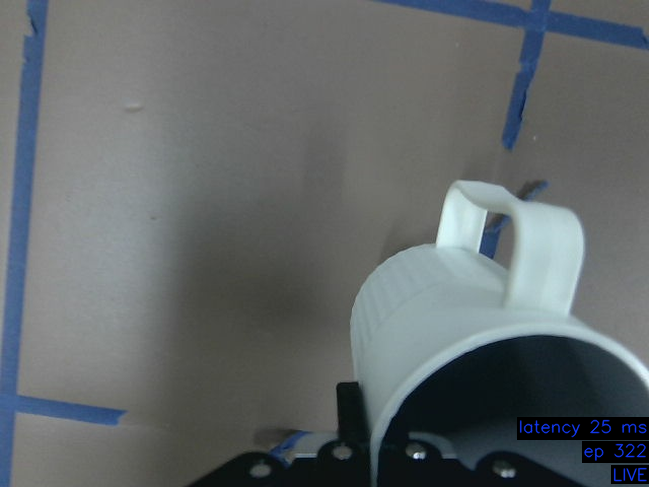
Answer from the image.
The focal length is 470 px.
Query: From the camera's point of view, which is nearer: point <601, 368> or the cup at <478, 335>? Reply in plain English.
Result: Closer: the cup at <478, 335>
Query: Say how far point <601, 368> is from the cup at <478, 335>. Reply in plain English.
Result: Roughly 5.4 cm.
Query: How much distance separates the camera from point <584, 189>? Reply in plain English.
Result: It's 24.5 cm away.
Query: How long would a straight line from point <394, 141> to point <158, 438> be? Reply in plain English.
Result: approx 20.6 cm
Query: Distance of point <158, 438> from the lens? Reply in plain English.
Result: Point <158, 438> sits about 26.0 cm away.
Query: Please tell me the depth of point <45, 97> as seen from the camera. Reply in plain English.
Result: I'd estimate 23.1 cm.
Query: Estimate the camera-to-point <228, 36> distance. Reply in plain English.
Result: The camera is 22.9 cm from point <228, 36>.
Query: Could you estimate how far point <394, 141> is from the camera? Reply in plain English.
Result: Roughly 23.9 cm from the viewpoint.
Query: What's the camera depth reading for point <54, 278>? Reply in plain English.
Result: Depth: 24.5 cm.
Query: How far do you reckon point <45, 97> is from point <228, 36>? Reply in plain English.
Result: Straight line: 9.5 cm.
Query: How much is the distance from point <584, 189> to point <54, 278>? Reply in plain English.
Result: approx 28.0 cm
